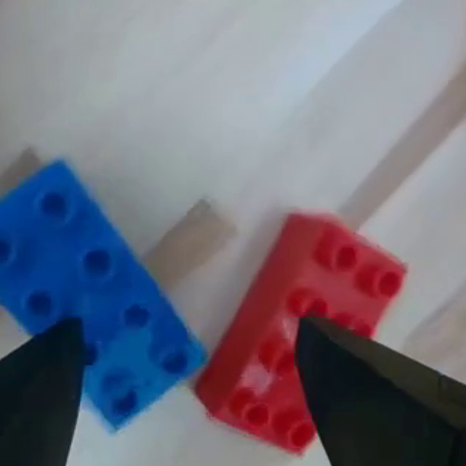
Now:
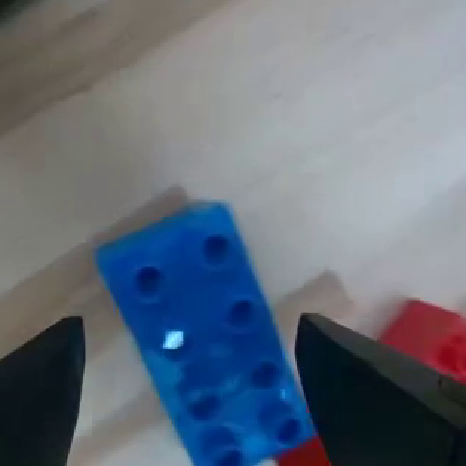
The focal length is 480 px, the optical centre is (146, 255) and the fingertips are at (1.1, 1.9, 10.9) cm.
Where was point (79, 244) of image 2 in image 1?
out of view
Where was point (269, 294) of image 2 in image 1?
[136, 237]
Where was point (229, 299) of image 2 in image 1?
[81, 251]
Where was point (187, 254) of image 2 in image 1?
[33, 217]
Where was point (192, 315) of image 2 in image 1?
[52, 273]
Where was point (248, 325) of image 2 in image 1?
[108, 272]
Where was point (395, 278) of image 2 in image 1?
[272, 194]
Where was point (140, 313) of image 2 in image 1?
[2, 282]
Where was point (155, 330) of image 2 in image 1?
[21, 295]
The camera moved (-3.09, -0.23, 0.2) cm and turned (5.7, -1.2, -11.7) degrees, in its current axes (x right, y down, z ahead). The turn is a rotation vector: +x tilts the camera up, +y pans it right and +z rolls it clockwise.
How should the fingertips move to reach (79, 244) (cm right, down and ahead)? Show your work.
In image 1: out of view, so can't triangulate
Depth ≈ 12.0 cm
Right of the camera = (x - centre x) * depth / focal length = (79 - 146) * 12.0 / 480 = -1.7 cm
Down from the camera = (y - centre y) * depth / focal length = (244 - 255) * 12.0 / 480 = -0.3 cm
Offset = (right, down, depth) - fingertips = (-1.7, -0.3, 12.0) - (1.1, 1.9, 10.9) = (-2.8, -2.2, 1.1) cm
Between the fingers? no
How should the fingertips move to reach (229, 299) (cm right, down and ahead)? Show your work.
In image 1: (81, 251)
Lens distortion: small
Without the rotation = (81, 251) rotated by (-5.7, 1.2, 11.7) degrees = (88, 286)
Disparity in x = 88 - 229 = -141 px
Pixels from centre = 88 - 146 = -58 px
Depth = (focal length * move right - pixels from centre * move ahead) / disparity = (480 * (-3.09) - (-58) * 0.2) / (-141) = (-1483.2 - (-11.6)) / (-141) = -1471.6 / (-141) = 10.4 cm
Right of the camera = (x - centre x) * depth / focal length = (229 - 146) * 10.4 / 480 = 1.8 cm
Down from the camera = (y - centre y) * depth / focal length = (299 - 255) * 10.4 / 480 = 1.0 cm
Offset = (right, down, depth) - fingertips = (1.8, 1.0, 10.4) - (1.1, 1.9, 10.9) = (0.7, -0.9, -0.5) cm
Between the fingers? maybe
